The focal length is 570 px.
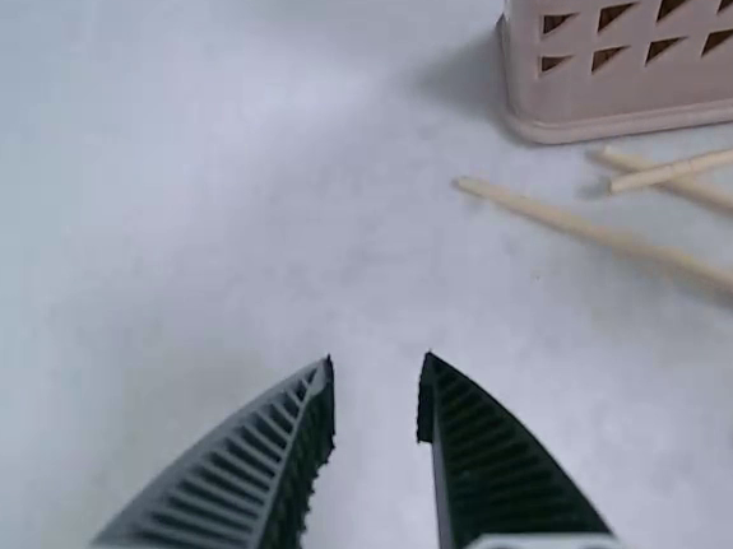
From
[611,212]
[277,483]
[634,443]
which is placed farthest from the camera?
[611,212]

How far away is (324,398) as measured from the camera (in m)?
0.120

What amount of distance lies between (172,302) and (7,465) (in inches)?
3.24

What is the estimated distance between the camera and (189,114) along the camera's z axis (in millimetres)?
247

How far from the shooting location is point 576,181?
0.633 feet

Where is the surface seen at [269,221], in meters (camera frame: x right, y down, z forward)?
(-0.037, -0.020, 0.218)

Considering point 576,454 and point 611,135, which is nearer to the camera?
point 576,454

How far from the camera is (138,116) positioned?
254 mm

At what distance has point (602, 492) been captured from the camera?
16.1 cm

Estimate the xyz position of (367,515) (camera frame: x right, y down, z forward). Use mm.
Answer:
(0, 72, 174)

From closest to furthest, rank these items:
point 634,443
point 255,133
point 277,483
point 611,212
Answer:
point 277,483 → point 634,443 → point 611,212 → point 255,133

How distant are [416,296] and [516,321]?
0.034 meters

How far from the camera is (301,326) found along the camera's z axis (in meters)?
0.200

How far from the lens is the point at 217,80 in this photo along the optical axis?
9.83 inches

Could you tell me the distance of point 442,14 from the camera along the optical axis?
0.232 meters

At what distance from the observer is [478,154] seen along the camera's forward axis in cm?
20.6

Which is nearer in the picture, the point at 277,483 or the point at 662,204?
the point at 277,483

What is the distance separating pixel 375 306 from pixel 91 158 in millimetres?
149

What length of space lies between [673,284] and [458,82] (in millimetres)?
105

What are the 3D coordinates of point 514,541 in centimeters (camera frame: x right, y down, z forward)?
(2.0, 3.6, 7.7)

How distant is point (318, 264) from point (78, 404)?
0.331ft

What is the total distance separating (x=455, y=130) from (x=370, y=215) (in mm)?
45

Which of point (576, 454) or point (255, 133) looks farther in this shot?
point (255, 133)
